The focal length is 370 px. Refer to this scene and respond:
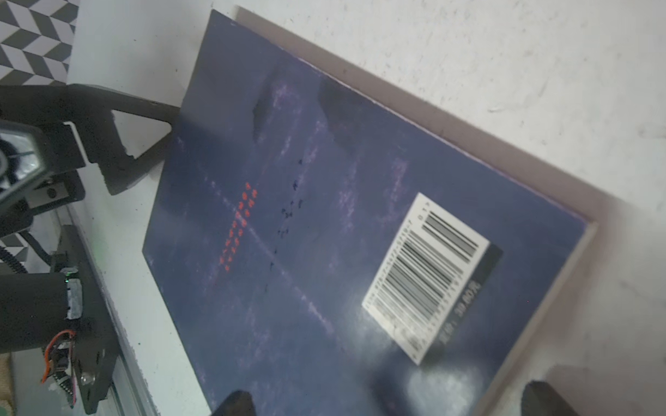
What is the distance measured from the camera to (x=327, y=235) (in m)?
0.13

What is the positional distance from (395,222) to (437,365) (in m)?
0.04

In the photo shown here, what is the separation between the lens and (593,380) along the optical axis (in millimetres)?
83

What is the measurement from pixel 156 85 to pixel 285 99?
0.572 feet

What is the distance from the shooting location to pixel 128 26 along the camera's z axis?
33.3 centimetres

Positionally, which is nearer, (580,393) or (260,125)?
(580,393)

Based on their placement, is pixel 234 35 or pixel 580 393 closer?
pixel 580 393

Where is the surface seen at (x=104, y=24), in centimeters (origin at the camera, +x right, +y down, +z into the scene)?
(-23.3, -17.7, 38.8)

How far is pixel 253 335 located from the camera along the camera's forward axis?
0.16 meters

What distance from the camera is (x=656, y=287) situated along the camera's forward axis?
0.250 feet

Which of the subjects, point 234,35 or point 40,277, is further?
point 40,277

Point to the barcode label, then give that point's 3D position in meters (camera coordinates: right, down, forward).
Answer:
[429,275], at (0.028, 0.018, 0.102)

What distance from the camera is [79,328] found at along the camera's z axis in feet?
1.10

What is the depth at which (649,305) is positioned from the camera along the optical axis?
7.7 cm

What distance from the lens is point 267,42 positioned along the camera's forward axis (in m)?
0.16

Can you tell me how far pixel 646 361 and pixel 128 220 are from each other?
32.1 centimetres

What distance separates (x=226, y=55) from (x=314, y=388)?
152 mm

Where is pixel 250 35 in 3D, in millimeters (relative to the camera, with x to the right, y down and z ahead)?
(-38, -77, 175)
